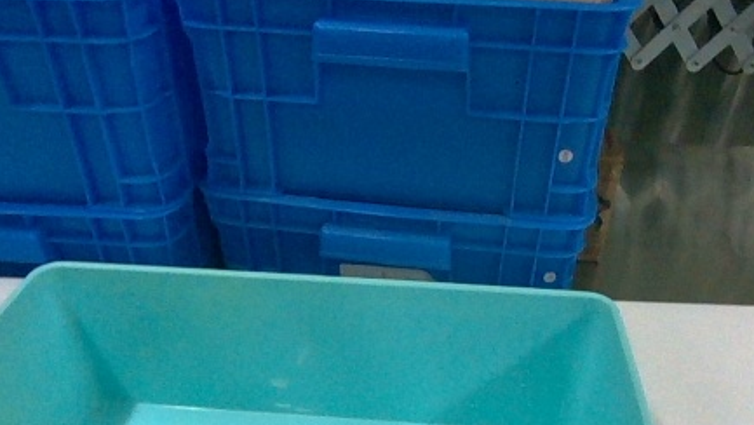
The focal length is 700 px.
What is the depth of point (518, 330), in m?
0.383
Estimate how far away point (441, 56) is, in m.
0.462
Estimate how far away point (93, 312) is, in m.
0.400
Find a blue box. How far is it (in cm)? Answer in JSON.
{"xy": [347, 94], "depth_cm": 50.0}
